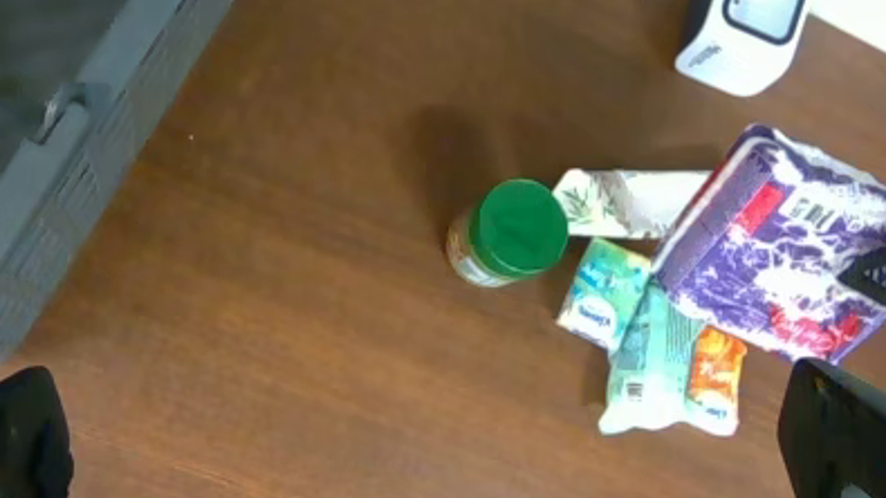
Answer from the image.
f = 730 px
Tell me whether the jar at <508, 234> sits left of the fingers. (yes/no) no
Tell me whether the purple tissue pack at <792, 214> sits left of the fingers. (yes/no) no
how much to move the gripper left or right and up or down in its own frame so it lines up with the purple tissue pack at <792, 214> right 0.223 metres / down 0.161 metres
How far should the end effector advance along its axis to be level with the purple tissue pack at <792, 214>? roughly 0.314 metres
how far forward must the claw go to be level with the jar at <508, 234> roughly 0.354 metres
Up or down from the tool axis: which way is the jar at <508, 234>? down
